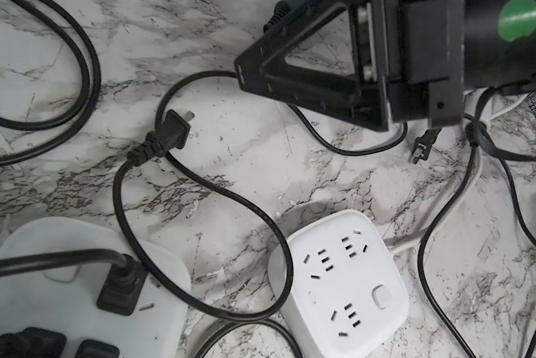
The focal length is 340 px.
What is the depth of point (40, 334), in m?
0.156
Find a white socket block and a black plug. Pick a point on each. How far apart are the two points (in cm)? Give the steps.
White socket block: pixel (346, 308), depth ≈ 24.3 cm
Black plug: pixel (169, 137), depth ≈ 24.1 cm
Offset across the image ≈ 16.8 cm
Depth offset = 24.3 - 24.1 = 0.2 cm
Distance = √(offset across the image² + depth offset²) = √(16.8² + 0.2²) = 16.8 cm
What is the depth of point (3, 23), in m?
0.230
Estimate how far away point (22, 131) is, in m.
0.213
